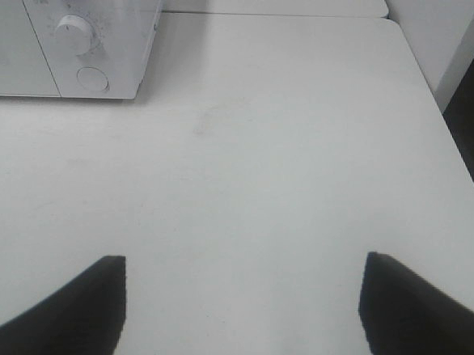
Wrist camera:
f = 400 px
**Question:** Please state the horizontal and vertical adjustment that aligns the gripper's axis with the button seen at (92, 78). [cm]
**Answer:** 17.3 to the left, then 0.9 up

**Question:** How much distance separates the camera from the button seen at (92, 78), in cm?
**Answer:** 48.5

